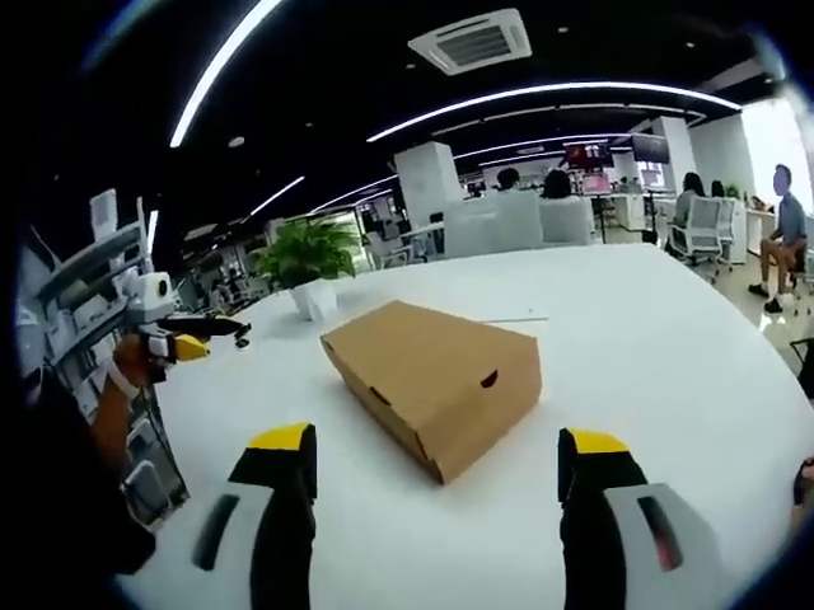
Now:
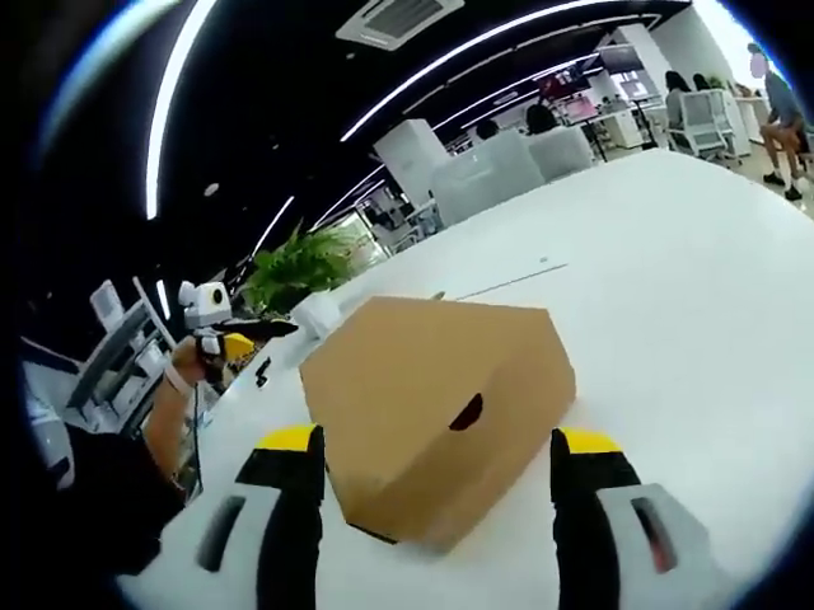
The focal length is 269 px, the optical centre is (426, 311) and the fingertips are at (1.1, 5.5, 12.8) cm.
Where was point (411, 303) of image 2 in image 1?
[429, 312]
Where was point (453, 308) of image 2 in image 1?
[464, 323]
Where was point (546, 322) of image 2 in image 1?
[534, 346]
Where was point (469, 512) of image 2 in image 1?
[458, 462]
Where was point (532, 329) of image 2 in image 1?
[525, 347]
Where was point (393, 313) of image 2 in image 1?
[413, 315]
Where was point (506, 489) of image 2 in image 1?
[490, 451]
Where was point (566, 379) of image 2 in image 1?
[537, 386]
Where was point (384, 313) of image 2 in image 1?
[406, 313]
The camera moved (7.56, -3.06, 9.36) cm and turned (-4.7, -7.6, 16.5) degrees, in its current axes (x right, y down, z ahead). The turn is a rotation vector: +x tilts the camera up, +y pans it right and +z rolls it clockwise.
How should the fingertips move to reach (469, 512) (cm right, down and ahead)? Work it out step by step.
In image 1: (458, 462)
Lens distortion: too large to triangulate
Depth: about 13.3 cm
Right of the camera: about 2.7 cm
Down from the camera: about 12.8 cm
From the fingertips = (right, down, depth) - fingertips = (2.7, 12.8, 13.3) - (1.1, 5.5, 12.8) = (1.6, 7.3, 0.5) cm
Would closing now pinch that exact spot? no
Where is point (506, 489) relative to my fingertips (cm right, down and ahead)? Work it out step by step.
In image 1: (490, 451)
Lens distortion: too large to triangulate
Depth: about 15.0 cm
Right of the camera: about 5.5 cm
Down from the camera: about 12.4 cm
From the fingertips = (right, down, depth) - fingertips = (5.5, 12.4, 15.0) - (1.1, 5.5, 12.8) = (4.4, 6.9, 2.2) cm
Would closing now pinch that exact spot? no
